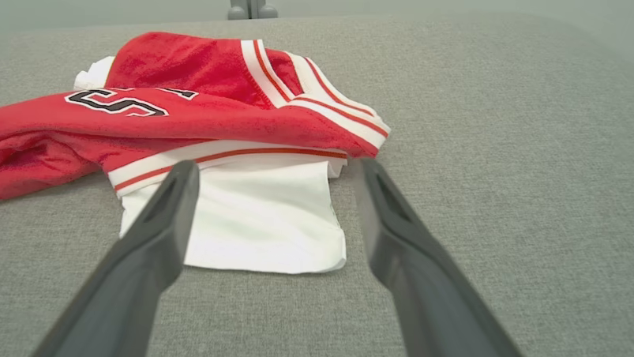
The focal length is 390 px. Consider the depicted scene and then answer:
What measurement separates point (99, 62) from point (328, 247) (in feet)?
0.899

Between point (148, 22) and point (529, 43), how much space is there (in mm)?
730

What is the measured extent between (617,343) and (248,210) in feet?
0.676

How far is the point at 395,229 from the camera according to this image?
8.7 cm

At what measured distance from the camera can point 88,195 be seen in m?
0.248

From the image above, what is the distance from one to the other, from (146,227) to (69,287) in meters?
0.177

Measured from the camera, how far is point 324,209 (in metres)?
0.241

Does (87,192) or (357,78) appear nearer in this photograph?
(87,192)

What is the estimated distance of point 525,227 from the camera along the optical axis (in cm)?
26.1

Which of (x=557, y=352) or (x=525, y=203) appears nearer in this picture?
(x=557, y=352)

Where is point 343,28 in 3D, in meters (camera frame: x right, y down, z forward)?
(0.031, -0.172, 0.443)

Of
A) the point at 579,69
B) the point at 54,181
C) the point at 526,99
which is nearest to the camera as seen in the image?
the point at 54,181

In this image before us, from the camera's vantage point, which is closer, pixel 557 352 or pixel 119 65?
pixel 557 352

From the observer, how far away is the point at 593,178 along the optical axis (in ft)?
0.962

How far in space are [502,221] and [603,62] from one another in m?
0.279

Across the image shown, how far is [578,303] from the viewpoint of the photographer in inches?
9.21

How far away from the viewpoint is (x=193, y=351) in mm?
201

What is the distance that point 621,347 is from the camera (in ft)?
0.728

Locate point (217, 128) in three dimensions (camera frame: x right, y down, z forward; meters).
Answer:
(-0.064, -0.032, 0.245)

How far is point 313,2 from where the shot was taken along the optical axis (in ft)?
2.668

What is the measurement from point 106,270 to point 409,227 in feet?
0.201

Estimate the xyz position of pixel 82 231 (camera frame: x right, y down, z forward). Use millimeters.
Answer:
(-148, 34, 232)

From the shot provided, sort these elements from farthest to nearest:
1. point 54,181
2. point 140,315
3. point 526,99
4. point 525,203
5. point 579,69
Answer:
point 579,69
point 526,99
point 525,203
point 54,181
point 140,315
